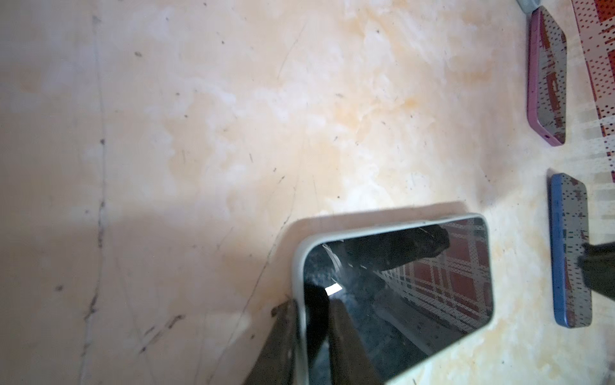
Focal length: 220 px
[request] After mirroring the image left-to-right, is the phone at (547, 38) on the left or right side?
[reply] left
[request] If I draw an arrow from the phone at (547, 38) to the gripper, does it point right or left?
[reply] left
